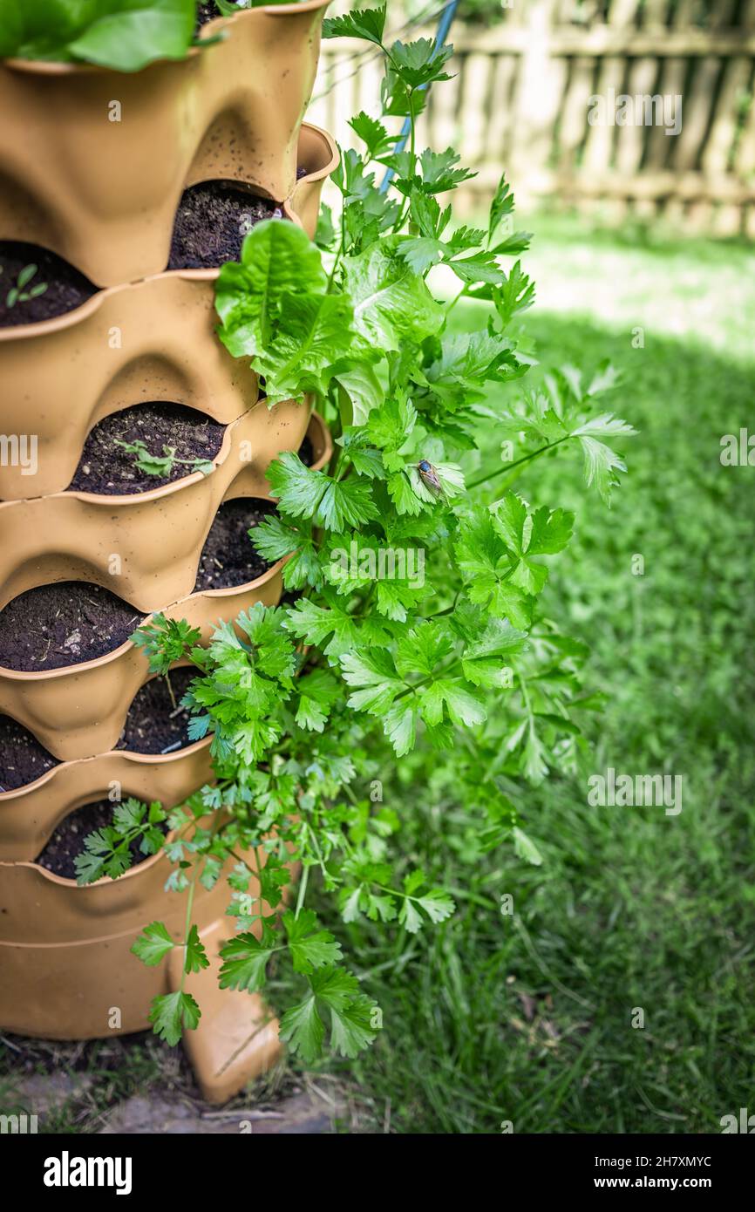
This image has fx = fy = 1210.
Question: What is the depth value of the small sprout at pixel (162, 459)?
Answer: 34.0 inches

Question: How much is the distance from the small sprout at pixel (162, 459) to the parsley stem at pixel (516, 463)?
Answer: 12.0 inches

